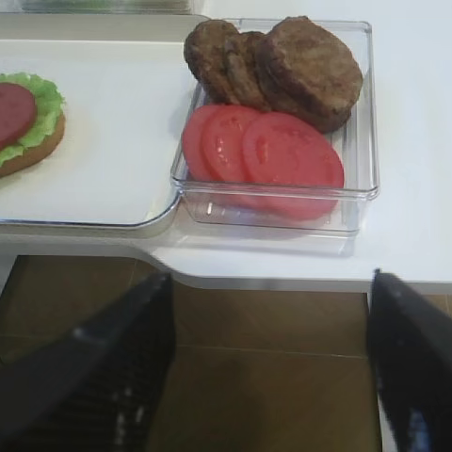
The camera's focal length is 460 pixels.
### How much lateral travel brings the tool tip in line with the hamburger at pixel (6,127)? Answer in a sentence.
The lateral offset of the hamburger at pixel (6,127) from the gripper fingertips is 7.7 inches to the left.

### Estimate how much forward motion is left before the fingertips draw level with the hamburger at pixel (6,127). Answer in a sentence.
To be level with the hamburger at pixel (6,127), the gripper must still advance 9.5 inches.

